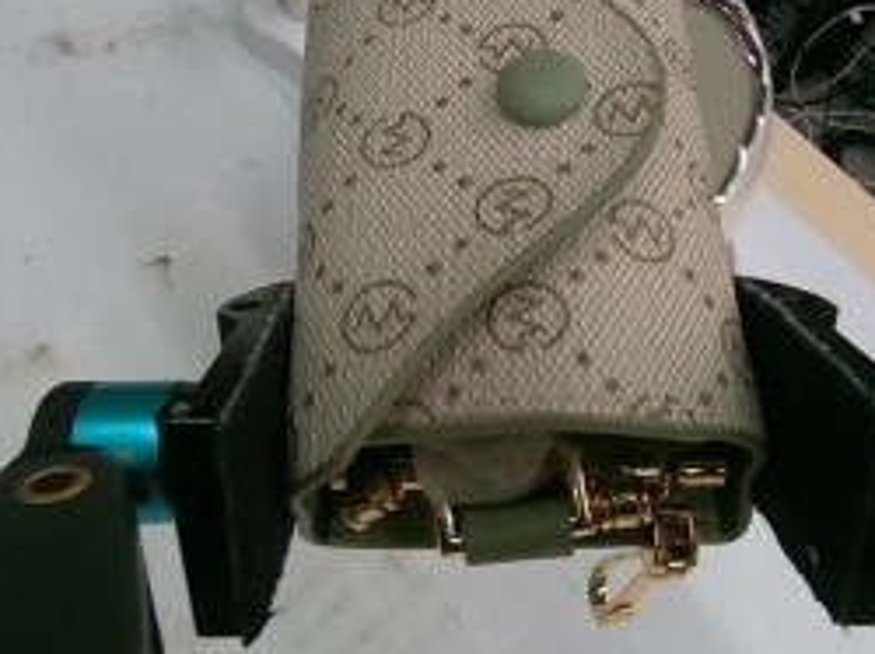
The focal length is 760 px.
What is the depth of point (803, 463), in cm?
9.0
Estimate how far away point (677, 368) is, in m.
0.091
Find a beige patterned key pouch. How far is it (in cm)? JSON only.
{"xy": [523, 403], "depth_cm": 8.8}
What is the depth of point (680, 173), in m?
0.100
